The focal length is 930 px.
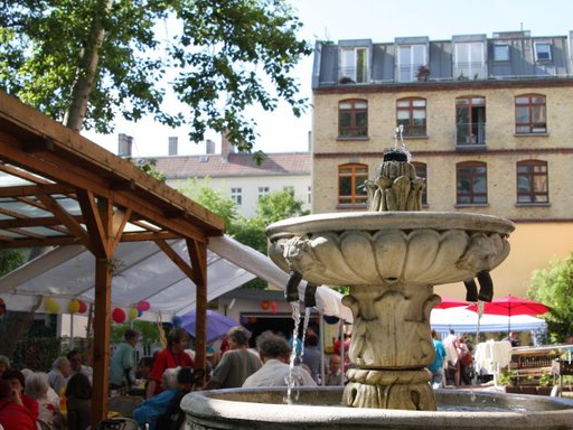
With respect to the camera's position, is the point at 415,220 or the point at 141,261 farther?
the point at 141,261

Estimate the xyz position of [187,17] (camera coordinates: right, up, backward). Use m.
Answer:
(-1.89, 3.76, -17.82)

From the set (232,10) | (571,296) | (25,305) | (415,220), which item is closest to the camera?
(415,220)

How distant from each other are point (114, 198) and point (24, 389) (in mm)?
2521

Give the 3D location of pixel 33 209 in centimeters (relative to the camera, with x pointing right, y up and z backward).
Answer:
(-319, 6, -1183)

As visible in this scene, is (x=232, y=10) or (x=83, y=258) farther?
(x=232, y=10)

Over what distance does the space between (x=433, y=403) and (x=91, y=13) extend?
38.6 ft

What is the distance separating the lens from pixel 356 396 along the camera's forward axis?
19.4 feet

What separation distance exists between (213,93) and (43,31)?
11.5 ft

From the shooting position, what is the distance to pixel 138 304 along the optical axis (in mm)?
17733

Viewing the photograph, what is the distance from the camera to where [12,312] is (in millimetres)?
15541

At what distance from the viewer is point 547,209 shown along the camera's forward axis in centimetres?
3966

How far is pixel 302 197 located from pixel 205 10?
186ft

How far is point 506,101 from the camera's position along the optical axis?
41.0m

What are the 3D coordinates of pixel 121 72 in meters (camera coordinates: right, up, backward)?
(-3.18, 2.75, -18.07)

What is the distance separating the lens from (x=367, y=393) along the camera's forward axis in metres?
5.85

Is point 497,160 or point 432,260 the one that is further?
point 497,160

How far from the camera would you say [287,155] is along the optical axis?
78015 millimetres

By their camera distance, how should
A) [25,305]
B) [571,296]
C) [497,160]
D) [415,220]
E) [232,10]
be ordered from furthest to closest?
[497,160] → [571,296] → [232,10] → [25,305] → [415,220]

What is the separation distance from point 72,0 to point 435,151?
26.7 m

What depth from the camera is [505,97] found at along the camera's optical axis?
41.0 m

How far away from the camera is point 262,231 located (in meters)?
59.4

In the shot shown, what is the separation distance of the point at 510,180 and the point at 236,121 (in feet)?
80.2
